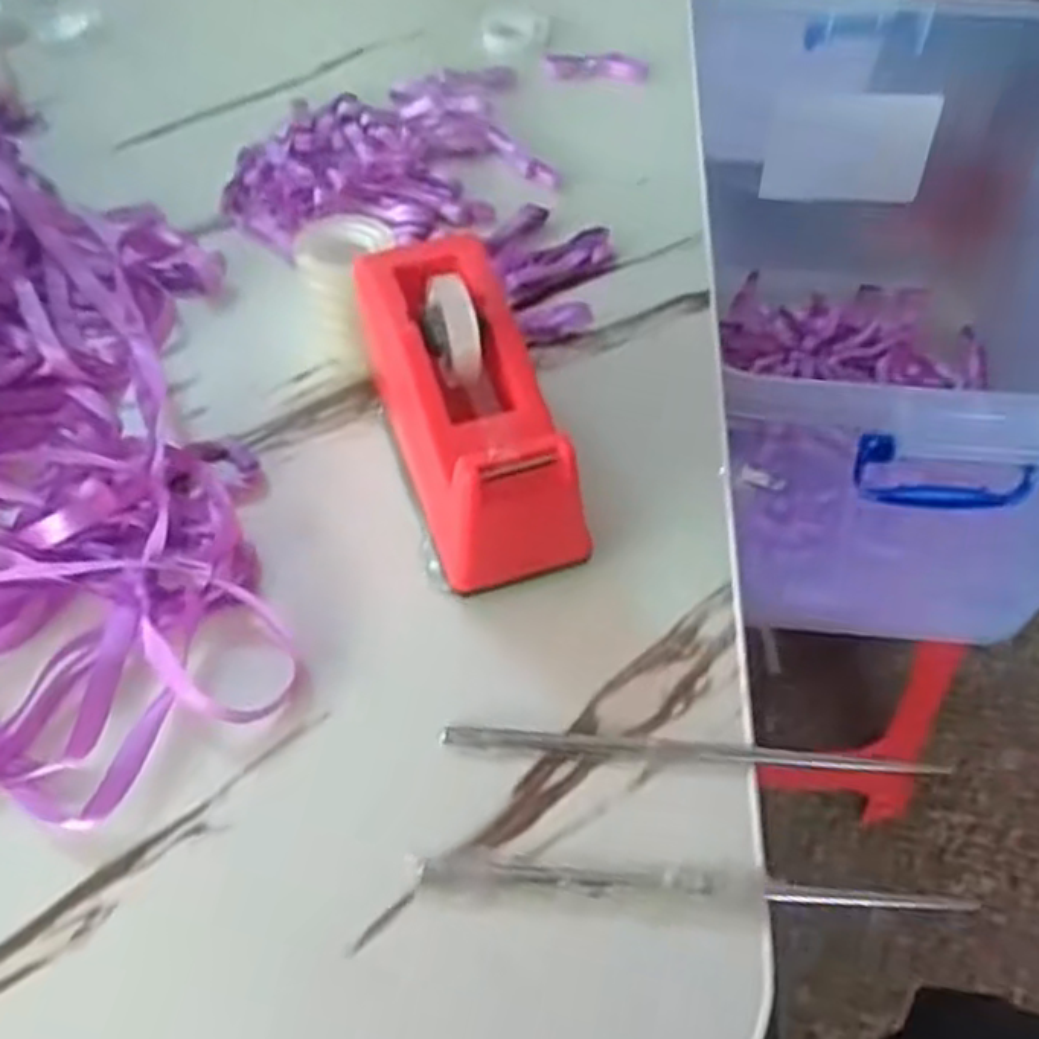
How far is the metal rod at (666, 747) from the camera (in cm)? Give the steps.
Opposite edges: (440, 734), (952, 770)
Real size ~ 18.8 cm
Size in the image = sqrt((952 - 440)**2 + (770 - 734)**2) = 513 px
Focal length ~ 980 px
Depth = focal length * real size / size in the image = 980 * 18.8 / 513 = 35.9 cm
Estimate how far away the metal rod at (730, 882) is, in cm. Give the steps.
Opposite edges: (416, 872), (971, 900)
Real size ~ 18.5 cm
Size in the image = sqrt((971 - 416)**2 + (900 - 872)**2) = 556 px
Depth = focal length * real size / size in the image = 980 * 18.5 / 556 = 32.6 cm
